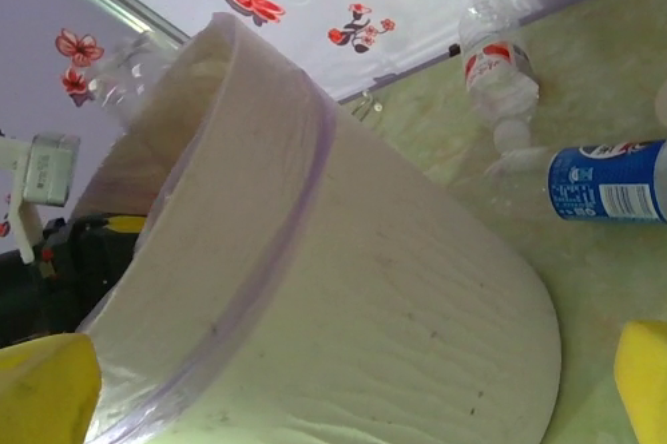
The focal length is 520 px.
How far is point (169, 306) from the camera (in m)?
0.213
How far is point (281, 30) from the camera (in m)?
0.812
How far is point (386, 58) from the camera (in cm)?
78.2
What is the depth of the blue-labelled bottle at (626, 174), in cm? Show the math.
Actual size ≈ 5.3 cm
Opposite edges: (626, 142), (628, 221)
Apparent size = sqrt((628 - 626)^2 + (221 - 142)^2) = 79 px
Distance from the camera = focal length * actual size / apparent size = 520 * 5.3 / 79 = 34.9 cm
